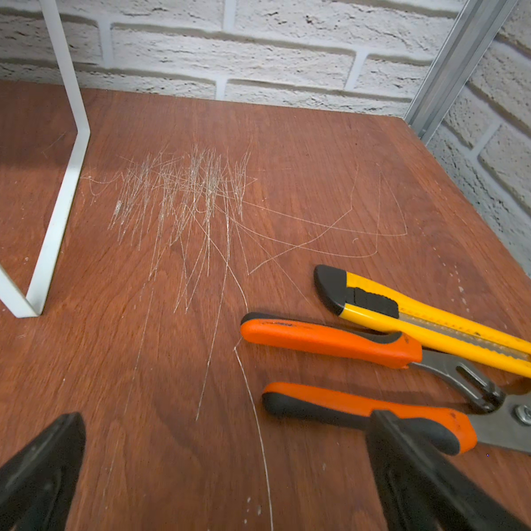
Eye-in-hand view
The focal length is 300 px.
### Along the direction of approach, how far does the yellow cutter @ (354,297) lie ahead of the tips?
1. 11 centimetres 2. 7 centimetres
1

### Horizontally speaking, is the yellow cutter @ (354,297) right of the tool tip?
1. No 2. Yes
2

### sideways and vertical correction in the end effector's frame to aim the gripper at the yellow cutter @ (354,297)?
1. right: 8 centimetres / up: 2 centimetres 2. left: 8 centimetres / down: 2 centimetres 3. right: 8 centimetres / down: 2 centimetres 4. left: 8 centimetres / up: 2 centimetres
3

